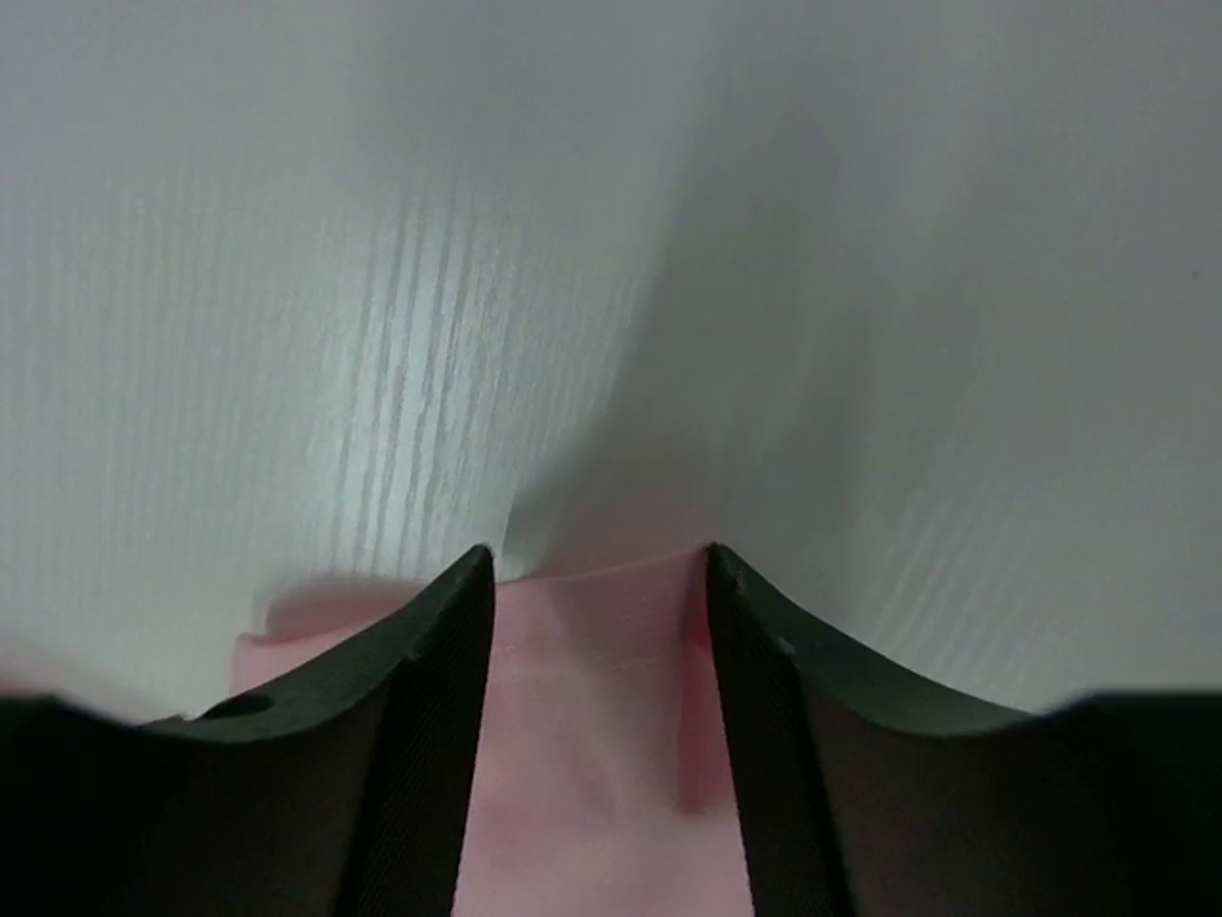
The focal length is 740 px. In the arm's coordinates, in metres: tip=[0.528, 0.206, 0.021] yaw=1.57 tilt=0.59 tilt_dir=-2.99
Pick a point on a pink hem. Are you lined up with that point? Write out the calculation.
Pink hem: pixel (573, 765)
Spot straight below the gripper: (598, 553)
Gap right in the picture ~ -0.006 m
Gap up in the picture ~ -0.053 m
Picture right, in the arm's axes = (cos(yaw), sin(yaw)) = (cos(1.57), sin(1.57)) = (0.001, 1.000)
Picture up, in the arm's axes = (-sin(yaw), cos(yaw)) = (-1.000, 0.001)
Move = gap right * picture right + gap up * picture up = -0.006 * (0.001, 1.000) + (-0.053) * (-1.000, 0.001) = (0.053, -0.006) m
New position = tip + move = (0.528, 0.206) + (0.053, -0.006) = (0.581, 0.200) m
Distance to move = sqrt(0.053**2 + (-0.006)**2) = 0.053 m
Lined up (within 0.02 m)? 0.053 >= 0.02, so no
